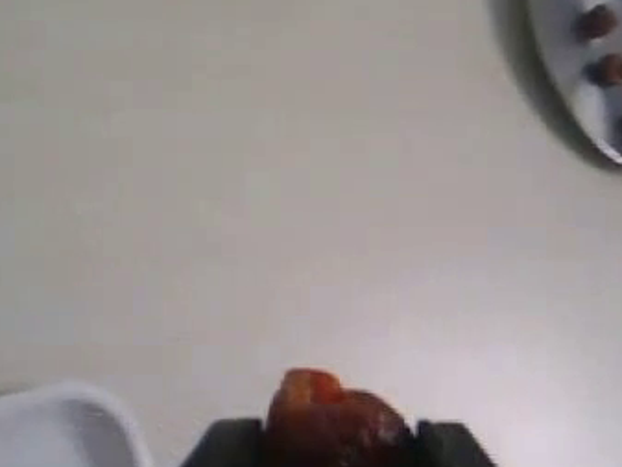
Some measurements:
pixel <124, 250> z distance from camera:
0.40 meters
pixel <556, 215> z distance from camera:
0.62 meters
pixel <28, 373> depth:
0.35 meters
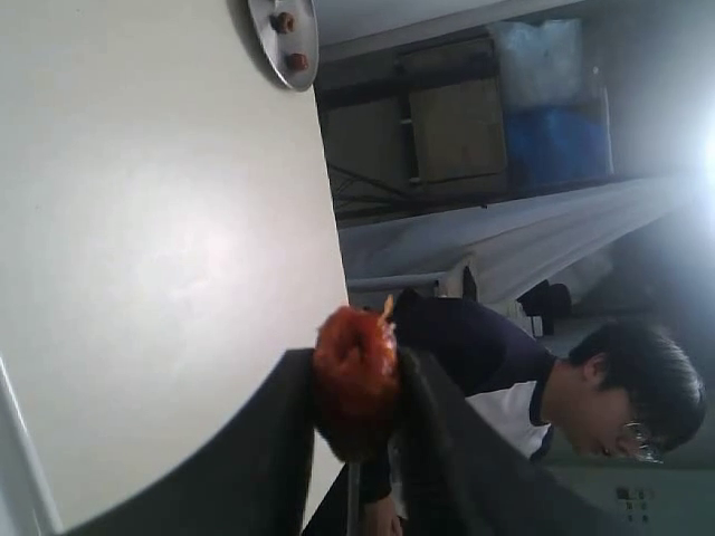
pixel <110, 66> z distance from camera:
0.42 meters
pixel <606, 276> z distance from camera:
3.53 meters
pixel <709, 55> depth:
3.23 meters
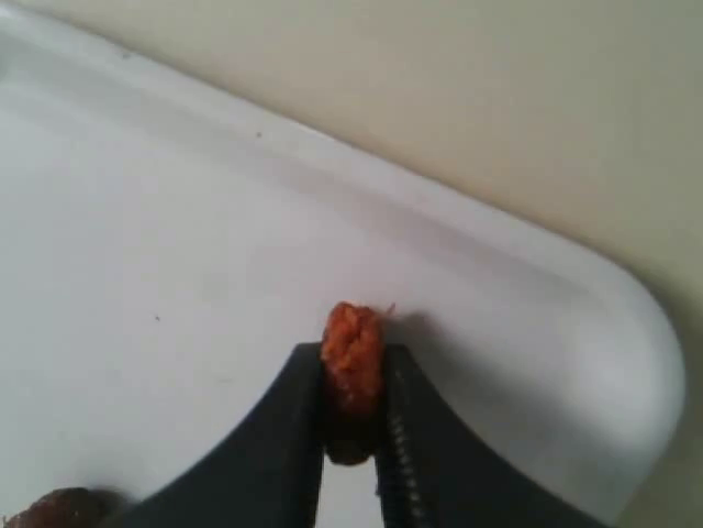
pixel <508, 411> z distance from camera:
0.13 meters
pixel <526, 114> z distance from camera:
0.11 meters
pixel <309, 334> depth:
0.13 meters
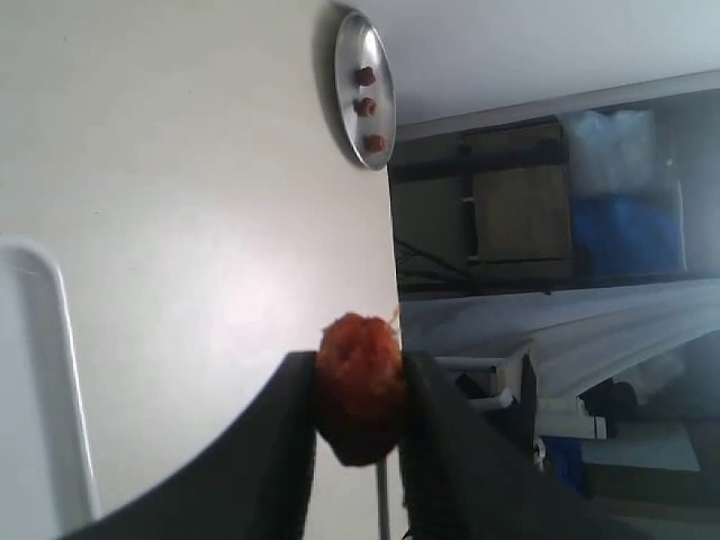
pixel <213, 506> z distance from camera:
0.06 meters
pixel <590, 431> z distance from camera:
1.80 meters
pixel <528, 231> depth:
3.58 meters
